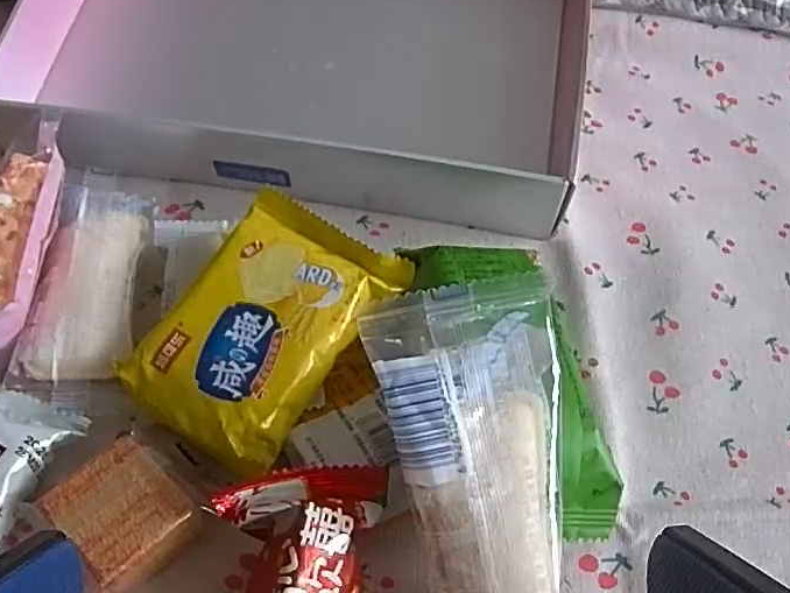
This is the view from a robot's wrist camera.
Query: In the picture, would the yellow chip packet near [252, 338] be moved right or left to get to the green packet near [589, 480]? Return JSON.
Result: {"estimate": "right"}
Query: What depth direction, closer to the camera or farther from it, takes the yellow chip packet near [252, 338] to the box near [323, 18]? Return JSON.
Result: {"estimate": "farther"}
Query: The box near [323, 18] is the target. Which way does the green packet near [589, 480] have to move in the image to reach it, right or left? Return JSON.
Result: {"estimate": "left"}
